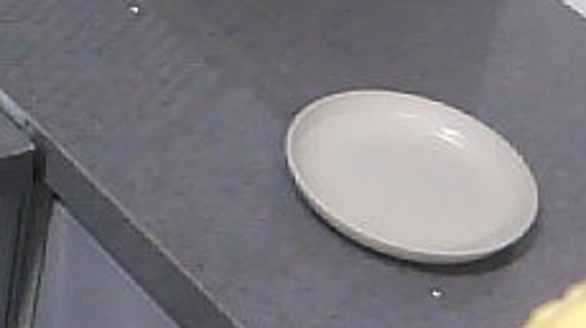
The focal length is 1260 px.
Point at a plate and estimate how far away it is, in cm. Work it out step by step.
Pixel: (408, 174)
Edge pixels: (286, 135), (533, 217)
Size in the image = √((533 − 286)² + (217 − 135)²) = 260 px
Actual size ≈ 19.6 cm
Depth = focal length × actual size ÷ size in the image = 1260 × 19.6 ÷ 260 = 95.0 cm
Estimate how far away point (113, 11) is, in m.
1.04
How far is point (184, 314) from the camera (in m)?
0.85
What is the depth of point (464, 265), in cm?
92.7
